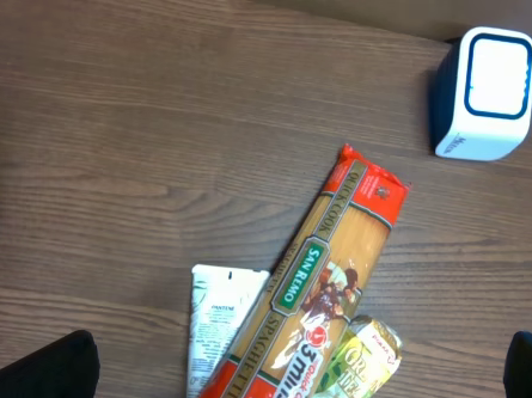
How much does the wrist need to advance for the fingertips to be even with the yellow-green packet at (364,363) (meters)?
about 0.178m
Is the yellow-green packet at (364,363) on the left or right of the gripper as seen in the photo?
right
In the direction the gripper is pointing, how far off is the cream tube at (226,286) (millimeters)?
about 233mm
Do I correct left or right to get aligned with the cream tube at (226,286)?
left
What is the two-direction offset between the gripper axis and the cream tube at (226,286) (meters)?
0.067m to the left; 0.151m down
